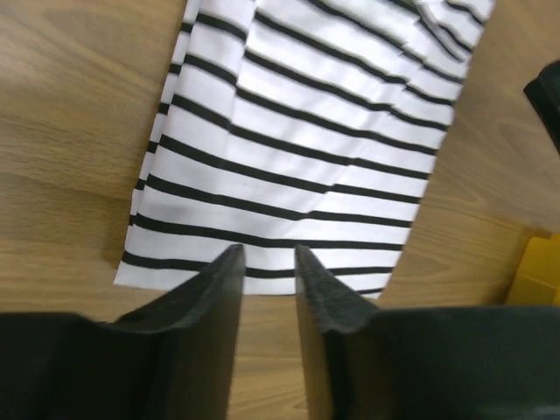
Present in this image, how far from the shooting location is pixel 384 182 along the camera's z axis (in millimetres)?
234

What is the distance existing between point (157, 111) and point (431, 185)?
22.7 cm

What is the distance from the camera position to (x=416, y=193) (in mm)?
252

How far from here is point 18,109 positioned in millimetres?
133

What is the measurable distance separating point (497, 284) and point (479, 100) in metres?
0.244

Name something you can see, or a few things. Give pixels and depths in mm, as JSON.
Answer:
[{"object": "bin", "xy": [535, 272], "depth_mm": 413}]

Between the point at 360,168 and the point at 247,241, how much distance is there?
8.8 centimetres

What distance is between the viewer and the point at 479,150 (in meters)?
0.313

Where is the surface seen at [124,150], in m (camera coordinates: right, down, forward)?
(-0.073, -0.030, 0.157)

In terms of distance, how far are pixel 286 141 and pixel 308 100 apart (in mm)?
25

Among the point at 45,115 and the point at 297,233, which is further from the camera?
the point at 297,233

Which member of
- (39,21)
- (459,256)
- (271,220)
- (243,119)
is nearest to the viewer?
(39,21)

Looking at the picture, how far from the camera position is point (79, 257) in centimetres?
16.0

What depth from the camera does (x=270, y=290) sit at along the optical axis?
20.3 cm

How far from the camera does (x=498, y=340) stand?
0.036m

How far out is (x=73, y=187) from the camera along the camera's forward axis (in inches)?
5.93

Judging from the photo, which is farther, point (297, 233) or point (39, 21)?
point (297, 233)

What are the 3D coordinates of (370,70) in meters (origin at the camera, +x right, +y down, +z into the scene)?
(0.051, -0.083, 0.196)
